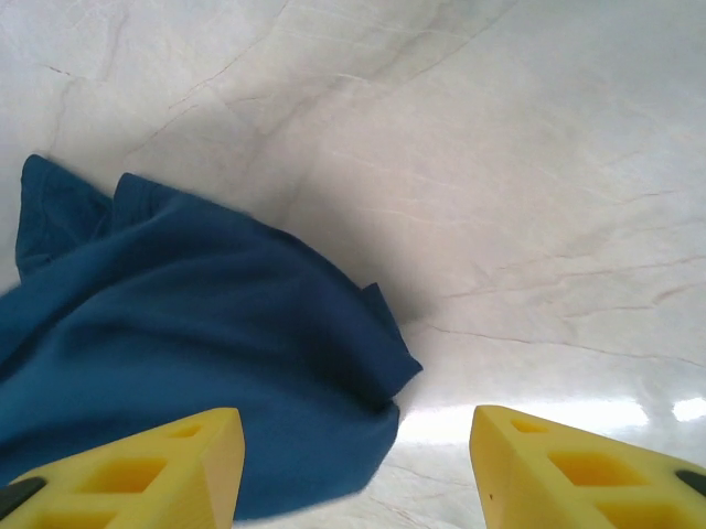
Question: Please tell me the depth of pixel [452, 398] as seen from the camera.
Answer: 20.8cm

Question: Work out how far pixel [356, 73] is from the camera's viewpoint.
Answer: 19.3cm

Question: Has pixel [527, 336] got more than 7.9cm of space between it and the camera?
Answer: yes

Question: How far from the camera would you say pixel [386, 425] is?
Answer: 20.2cm

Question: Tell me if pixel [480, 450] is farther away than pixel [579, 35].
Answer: no

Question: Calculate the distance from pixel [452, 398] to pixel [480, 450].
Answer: 12.7cm

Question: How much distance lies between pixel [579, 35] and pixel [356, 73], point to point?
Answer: 8.9cm

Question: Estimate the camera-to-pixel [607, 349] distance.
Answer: 17.6cm

